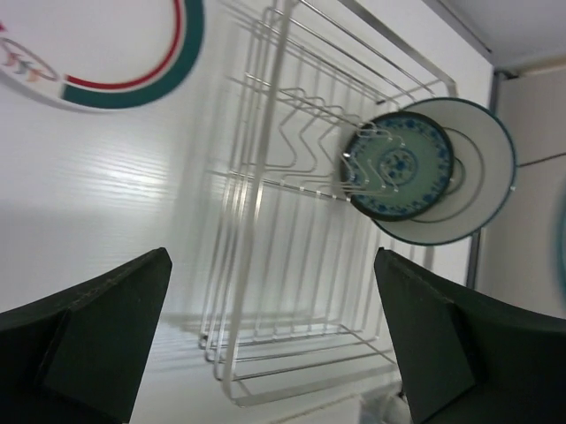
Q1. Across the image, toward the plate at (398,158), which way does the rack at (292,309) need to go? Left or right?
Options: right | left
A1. right

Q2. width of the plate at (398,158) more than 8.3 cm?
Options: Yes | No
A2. Yes

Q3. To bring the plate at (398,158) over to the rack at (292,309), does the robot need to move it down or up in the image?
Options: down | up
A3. down

